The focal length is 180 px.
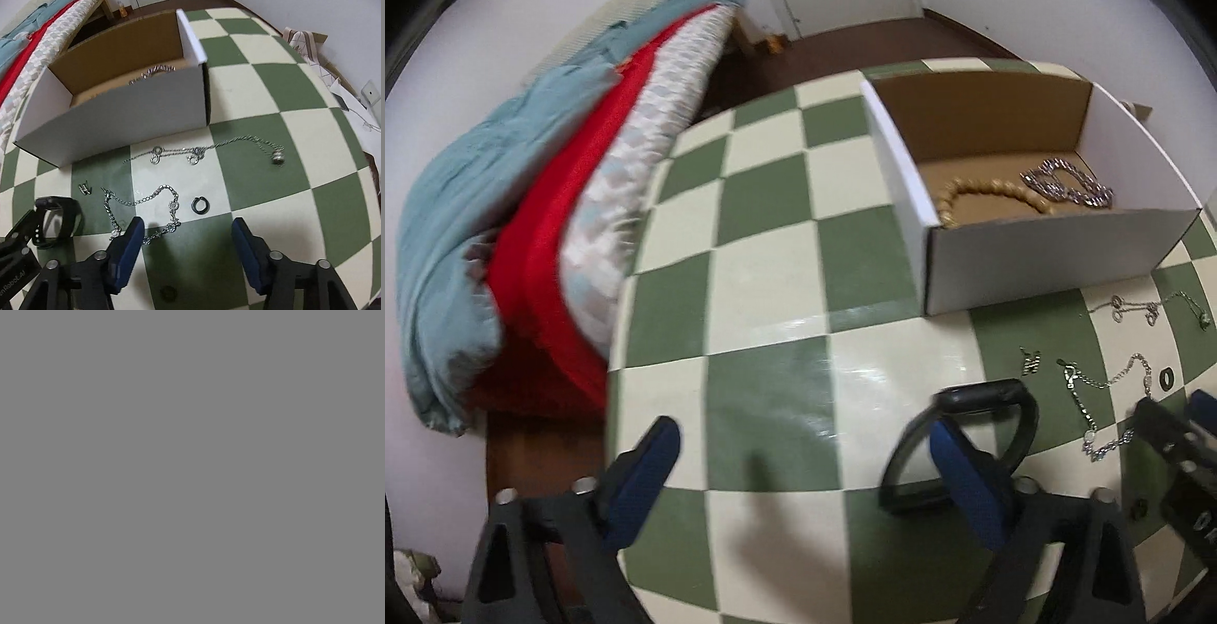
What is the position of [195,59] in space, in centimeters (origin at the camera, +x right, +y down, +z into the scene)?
(0.4, -6.7, 11.0)

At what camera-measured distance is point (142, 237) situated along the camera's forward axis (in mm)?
104

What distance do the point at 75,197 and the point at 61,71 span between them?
16.5 centimetres

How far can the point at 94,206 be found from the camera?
5.55 inches

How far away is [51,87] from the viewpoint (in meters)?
0.160

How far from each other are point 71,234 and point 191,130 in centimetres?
15.5

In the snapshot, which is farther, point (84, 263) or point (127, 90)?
point (127, 90)

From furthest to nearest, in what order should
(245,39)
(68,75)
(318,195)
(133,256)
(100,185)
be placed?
(245,39) > (68,75) > (100,185) > (318,195) > (133,256)

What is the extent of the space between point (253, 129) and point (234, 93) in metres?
0.047

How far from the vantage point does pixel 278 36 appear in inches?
8.76

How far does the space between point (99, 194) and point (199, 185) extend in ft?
0.305

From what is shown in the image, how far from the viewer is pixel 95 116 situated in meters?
0.114

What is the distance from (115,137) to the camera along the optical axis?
0.475ft

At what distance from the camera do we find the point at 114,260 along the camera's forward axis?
0.219 ft

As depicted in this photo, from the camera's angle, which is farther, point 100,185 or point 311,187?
point 100,185

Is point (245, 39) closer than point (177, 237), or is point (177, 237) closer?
point (177, 237)

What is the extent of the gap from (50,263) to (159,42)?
0.750 feet

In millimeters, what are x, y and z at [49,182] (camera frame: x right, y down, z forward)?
(-169, 27, 159)

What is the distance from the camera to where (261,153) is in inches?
5.67

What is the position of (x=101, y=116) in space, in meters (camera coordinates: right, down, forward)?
(-0.065, -0.030, 0.116)

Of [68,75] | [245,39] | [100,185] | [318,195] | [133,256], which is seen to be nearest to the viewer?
[133,256]

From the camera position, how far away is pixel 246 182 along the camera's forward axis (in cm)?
13.5
